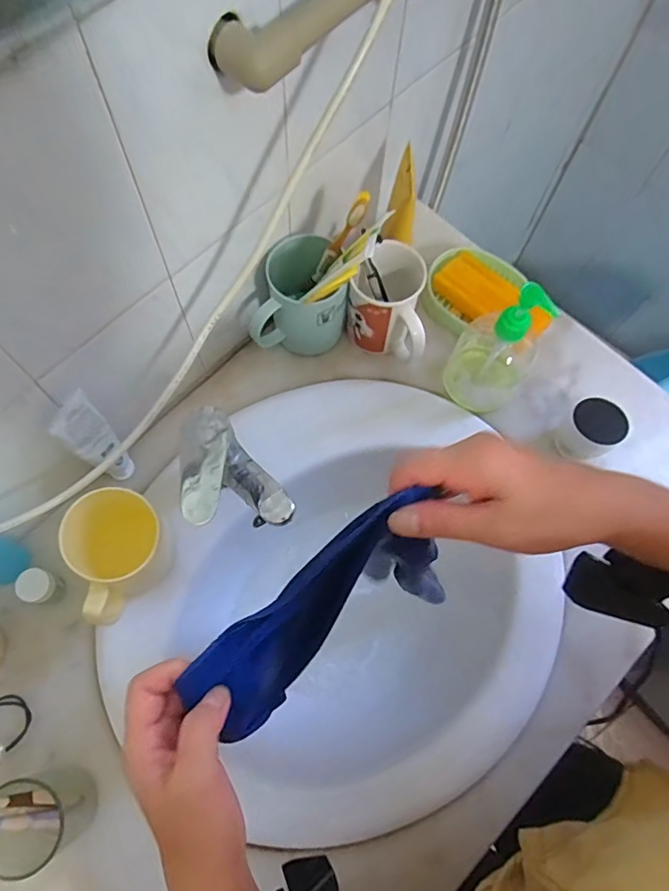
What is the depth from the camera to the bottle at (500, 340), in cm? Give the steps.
Edge pixels: (534, 283), (462, 408)
True size across the view ≈ 15.2 cm
Size in the image = √((534 − 462)² + (408 − 283)²) = 144 px
Focal length ≈ 530 px
Depth = focal length × true size ÷ size in the image = 530 × 15.2 ÷ 144 = 55.9 cm
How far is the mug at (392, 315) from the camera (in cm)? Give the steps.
Edge pixels: (388, 240), (386, 354)
True size across the view ≈ 12.9 cm
Size in the image = √((388 − 386)² + (354 − 240)²) = 114 px
Depth = focal length × true size ÷ size in the image = 530 × 12.9 ÷ 114 = 60.0 cm
